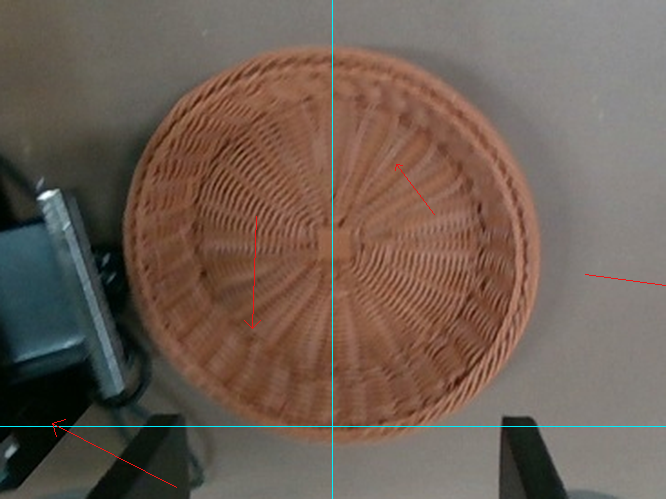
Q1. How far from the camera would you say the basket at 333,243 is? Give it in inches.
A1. around 20.8 in

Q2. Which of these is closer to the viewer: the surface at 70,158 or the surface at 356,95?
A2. the surface at 356,95

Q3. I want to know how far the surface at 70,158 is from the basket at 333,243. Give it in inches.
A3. around 8.4 in

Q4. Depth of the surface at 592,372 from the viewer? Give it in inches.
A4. around 21.8 in

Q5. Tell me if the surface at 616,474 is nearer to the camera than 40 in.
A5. yes

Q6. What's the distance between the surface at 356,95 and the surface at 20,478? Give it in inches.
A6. around 13.9 in

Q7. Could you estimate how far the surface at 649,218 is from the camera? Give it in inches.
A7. around 19.9 in

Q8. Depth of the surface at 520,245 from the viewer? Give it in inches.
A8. around 18.5 in

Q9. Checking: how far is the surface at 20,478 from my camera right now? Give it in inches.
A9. around 20.3 in

